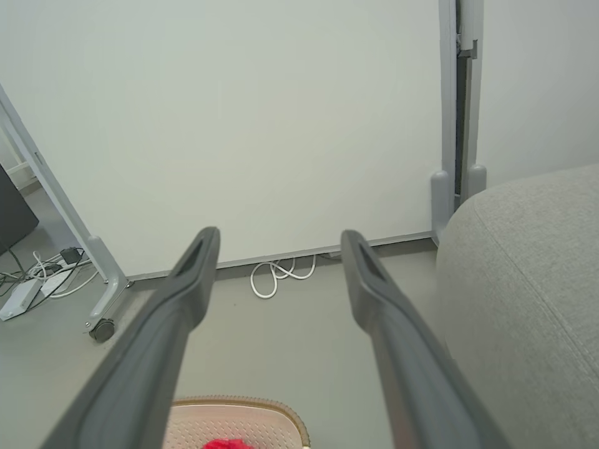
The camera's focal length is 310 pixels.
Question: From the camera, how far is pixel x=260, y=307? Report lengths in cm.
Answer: about 81.3 cm

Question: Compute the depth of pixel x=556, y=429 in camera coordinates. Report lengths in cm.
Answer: about 22.1 cm

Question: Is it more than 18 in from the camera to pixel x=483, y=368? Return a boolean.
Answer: false

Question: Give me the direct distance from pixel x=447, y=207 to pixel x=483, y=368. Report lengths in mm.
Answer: about 499 mm

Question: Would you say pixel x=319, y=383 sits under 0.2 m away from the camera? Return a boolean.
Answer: false

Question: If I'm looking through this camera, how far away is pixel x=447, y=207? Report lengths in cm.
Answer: about 76.2 cm

